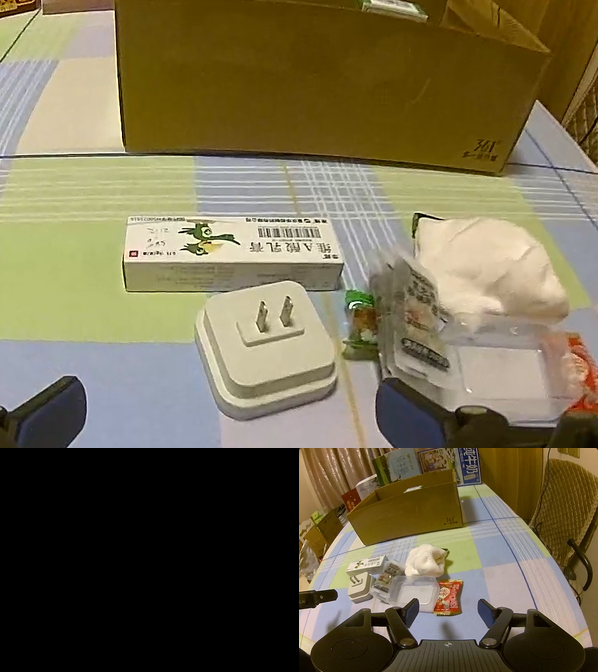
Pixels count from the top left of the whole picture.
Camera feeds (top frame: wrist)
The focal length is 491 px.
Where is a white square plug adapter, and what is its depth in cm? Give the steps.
Location: (268, 357)
Edges: (203, 365), (327, 332)
Apparent span = sqrt((327 - 203)^2 + (365 - 332)^2) = 128 px
Actual span: about 6.3 cm
Distance = focal length * actual span / apparent span = 491 * 6.3 / 128 = 24.2 cm
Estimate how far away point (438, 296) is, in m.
0.28
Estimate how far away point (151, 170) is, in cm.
35.8
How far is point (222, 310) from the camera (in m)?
0.24
